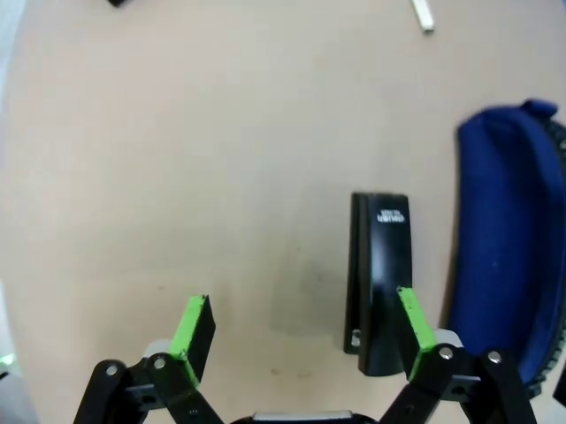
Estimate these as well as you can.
* **the navy pouch at (509, 247) camera depth (centimeters):** 18
* **distance between the point at (240, 74) and the navy pouch at (509, 247) (centimeters):** 22
* **depth reading for the point at (240, 74) (centimeters):** 21
* **depth of the point at (347, 109) (centimeters):** 21
* **Distance (the point at (211, 356), the point at (424, 328)) (centimeters):** 17
* **depth to the point at (424, 328) (centimeters):** 10
* **camera range to the point at (276, 147) (centimeters):** 21
* **depth at the point at (211, 356) (centimeters):** 22
